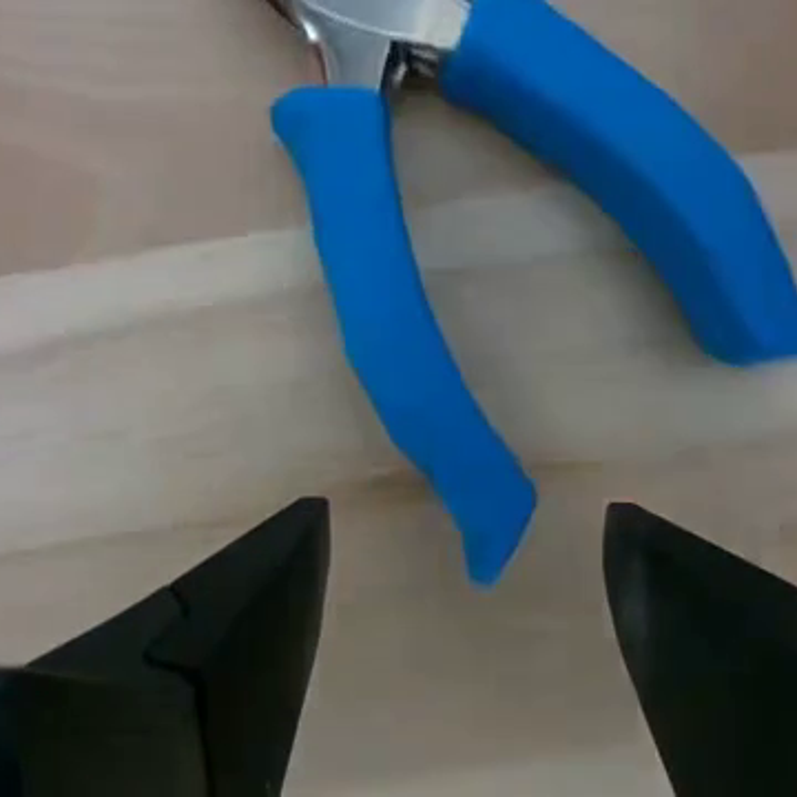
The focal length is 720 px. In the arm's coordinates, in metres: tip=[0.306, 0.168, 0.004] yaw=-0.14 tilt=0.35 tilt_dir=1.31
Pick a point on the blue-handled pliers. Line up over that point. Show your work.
Blue-handled pliers: at (519, 67)
Spot straight below the gripper: (462, 530)
Gap right in the image ~ 0.006 m
Gap up in the image ~ 0.064 m
Image right, in the arm's axes = (cos(yaw), sin(yaw)) = (cos(-0.14), sin(-0.14)) = (0.990, -0.140)
Image up, in the arm's axes = (-sin(yaw), cos(yaw)) = (0.140, 0.990)
Move = gap right * image right + gap up * image up = 0.006 * (0.990, -0.140) + 0.064 * (0.140, 0.990) = (0.015, 0.063) m
New position = tip + move = (0.306, 0.168) + (0.015, 0.063) = (0.321, 0.231) m
Distance to move = sqrt(0.015**2 + 0.063**2) = 0.065 m
Lined up already (within 0.02 m)? 0.065 >= 0.02, so no
